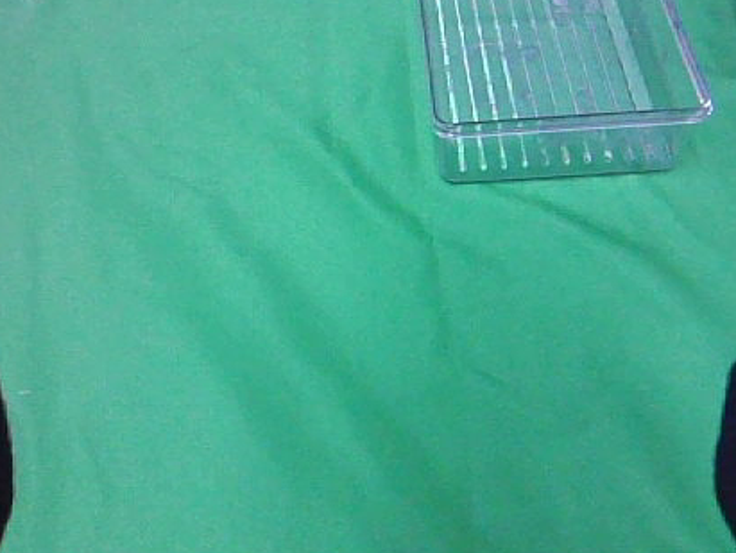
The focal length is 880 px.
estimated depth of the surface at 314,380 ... 39.3cm.
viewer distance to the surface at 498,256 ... 42.7cm.
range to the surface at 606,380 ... 38.9cm.
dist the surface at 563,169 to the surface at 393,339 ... 12.7cm.
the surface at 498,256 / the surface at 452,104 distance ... 10.5cm.
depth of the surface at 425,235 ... 43.6cm.
